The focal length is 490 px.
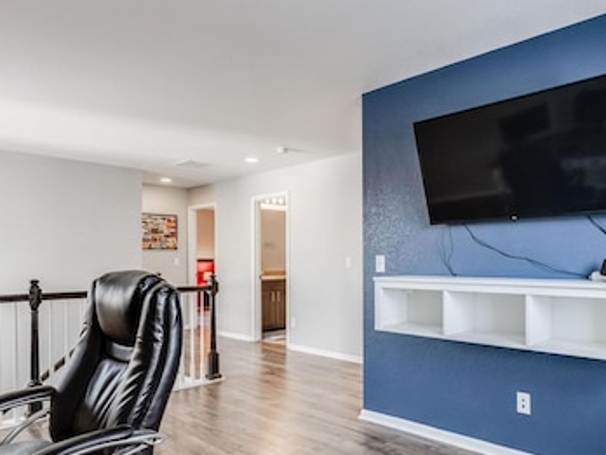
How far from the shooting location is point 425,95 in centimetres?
330

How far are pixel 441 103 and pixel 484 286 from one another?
128 cm

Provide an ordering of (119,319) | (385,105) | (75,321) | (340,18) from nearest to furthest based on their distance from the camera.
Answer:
(119,319) < (340,18) < (385,105) < (75,321)

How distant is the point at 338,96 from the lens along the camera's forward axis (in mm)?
3788

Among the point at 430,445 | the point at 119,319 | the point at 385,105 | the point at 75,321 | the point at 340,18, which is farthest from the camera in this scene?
the point at 75,321

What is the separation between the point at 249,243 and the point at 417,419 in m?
4.35

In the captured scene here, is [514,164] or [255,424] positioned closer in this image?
[514,164]

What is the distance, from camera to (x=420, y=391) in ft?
10.6

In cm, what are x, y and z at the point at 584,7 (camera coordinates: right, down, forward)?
(142, -110, 241)

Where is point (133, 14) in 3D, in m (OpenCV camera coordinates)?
(-0.84, -1.06, 2.58)

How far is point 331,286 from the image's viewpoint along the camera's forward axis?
233 inches

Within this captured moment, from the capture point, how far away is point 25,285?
5.89m

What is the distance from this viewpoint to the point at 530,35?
273 cm

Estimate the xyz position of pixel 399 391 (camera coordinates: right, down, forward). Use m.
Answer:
(0.69, 1.17, 3.35)

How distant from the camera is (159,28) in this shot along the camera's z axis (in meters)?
2.73

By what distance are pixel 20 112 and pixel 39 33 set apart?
1.74 metres

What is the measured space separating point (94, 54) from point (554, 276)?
9.73 feet

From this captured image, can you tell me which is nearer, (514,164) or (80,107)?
(514,164)

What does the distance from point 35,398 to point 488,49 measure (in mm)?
2948

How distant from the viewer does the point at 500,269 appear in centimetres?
284

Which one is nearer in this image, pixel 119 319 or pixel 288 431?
pixel 119 319

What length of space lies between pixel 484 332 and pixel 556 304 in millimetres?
466

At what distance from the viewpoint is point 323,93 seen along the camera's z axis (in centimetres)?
371
